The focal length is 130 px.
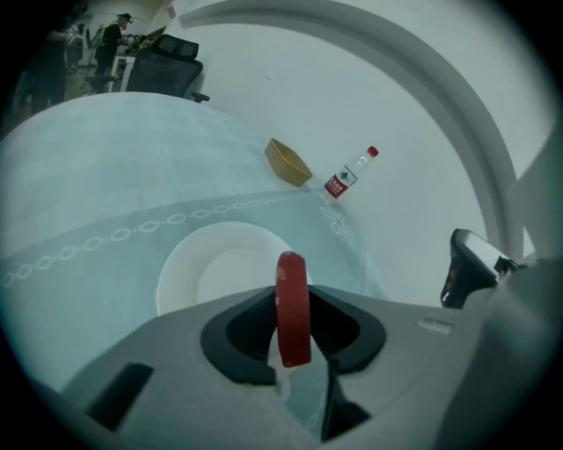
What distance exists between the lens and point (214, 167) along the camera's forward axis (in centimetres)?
19.9

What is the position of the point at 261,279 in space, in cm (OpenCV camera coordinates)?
(-2.5, 6.4, 14.3)

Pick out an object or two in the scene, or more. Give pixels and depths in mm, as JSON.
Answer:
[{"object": "white plate", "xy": [189, 264], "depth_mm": 98}]

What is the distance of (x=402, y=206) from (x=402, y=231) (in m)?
0.13

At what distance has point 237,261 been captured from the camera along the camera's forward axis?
0.14 meters

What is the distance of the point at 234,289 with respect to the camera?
0.12 metres

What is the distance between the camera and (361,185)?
538 mm

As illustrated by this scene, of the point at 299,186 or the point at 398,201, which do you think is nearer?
the point at 299,186

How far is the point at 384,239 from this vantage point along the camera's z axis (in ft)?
1.85

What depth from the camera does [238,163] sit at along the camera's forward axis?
0.26 metres

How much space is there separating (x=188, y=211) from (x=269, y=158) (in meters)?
0.29

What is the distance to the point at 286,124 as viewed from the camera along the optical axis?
1.888ft

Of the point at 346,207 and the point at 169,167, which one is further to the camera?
the point at 346,207

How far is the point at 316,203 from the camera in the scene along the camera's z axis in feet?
1.25

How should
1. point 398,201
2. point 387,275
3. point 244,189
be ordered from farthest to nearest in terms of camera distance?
1. point 387,275
2. point 398,201
3. point 244,189

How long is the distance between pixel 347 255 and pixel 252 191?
278 mm

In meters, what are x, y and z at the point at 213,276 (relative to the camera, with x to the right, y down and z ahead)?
(-0.066, 0.050, 0.112)

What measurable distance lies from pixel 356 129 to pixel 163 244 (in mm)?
699
